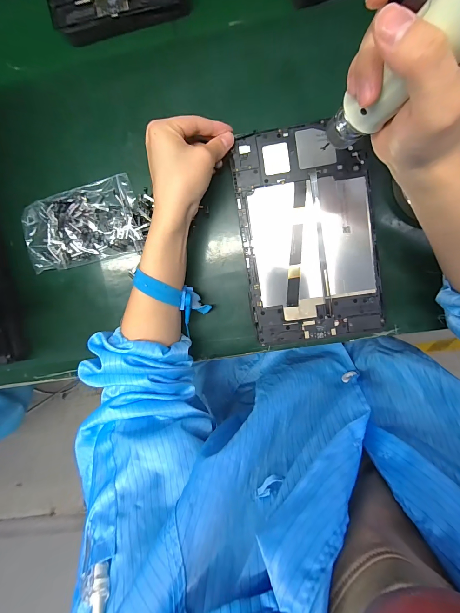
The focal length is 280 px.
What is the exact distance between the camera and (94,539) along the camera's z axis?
0.22 m

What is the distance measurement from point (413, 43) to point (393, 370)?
31.5cm

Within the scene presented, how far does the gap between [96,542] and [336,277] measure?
0.31 m

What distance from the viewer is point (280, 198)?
1.020ft

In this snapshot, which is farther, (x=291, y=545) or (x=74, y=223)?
(x=74, y=223)

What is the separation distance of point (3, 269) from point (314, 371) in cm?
43.0

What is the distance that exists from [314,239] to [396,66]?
19.5 centimetres

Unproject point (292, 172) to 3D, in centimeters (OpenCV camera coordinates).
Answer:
(7.3, -15.3, 30.3)

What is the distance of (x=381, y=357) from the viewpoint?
0.36m

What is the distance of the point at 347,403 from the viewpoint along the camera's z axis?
27.1cm

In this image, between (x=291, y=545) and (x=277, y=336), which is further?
(x=277, y=336)

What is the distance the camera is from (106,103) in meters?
0.35

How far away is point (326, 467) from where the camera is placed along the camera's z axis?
0.656 ft

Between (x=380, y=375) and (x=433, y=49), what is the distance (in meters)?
0.32

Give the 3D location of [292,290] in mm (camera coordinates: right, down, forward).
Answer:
(76, -21, 327)

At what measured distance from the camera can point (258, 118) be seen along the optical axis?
0.32 metres

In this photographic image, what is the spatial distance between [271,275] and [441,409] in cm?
21.8

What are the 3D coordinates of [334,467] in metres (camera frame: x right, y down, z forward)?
(0.075, 0.112, 0.198)

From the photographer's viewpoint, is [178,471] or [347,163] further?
[347,163]

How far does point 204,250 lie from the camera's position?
1.179 ft

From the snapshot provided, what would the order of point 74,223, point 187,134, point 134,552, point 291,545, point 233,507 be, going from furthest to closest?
point 74,223 > point 187,134 > point 233,507 > point 134,552 > point 291,545

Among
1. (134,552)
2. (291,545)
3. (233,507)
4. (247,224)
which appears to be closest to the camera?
(291,545)

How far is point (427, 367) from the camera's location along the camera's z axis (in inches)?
11.72
